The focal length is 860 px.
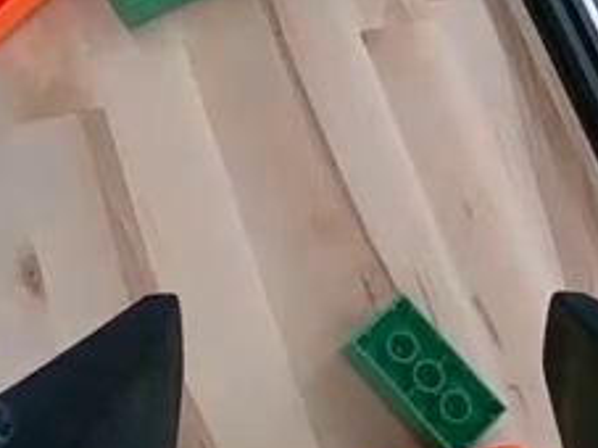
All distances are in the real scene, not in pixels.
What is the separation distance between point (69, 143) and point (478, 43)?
0.211 metres

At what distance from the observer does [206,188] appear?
383 millimetres

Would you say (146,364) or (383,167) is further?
(383,167)

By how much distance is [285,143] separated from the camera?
39.9 cm

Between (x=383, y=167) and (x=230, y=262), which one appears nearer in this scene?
(x=230, y=262)

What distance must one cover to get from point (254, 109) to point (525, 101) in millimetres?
140

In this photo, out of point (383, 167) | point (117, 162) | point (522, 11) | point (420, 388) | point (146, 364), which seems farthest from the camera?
point (522, 11)

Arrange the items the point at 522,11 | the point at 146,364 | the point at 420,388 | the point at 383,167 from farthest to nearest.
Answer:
1. the point at 522,11
2. the point at 383,167
3. the point at 420,388
4. the point at 146,364

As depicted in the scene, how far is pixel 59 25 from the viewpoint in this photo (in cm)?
39.4

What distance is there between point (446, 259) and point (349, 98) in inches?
3.53

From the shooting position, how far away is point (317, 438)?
35.8 cm

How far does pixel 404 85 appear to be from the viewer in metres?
0.422

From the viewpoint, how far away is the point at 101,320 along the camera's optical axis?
35.5 cm

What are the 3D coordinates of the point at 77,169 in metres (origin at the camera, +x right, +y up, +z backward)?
(-0.096, 0.024, -0.374)

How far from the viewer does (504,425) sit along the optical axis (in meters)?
0.376

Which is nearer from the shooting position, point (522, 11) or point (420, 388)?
point (420, 388)

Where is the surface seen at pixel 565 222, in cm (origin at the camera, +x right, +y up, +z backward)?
(12.9, 0.1, -41.5)

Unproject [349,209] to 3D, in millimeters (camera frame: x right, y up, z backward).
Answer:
(23, 7, -394)

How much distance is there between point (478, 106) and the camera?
0.426 m

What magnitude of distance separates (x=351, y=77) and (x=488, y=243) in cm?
10.3

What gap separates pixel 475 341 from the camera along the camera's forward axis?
15.20 inches

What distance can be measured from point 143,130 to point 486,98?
17.1cm

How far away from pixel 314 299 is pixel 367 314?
2.4 cm
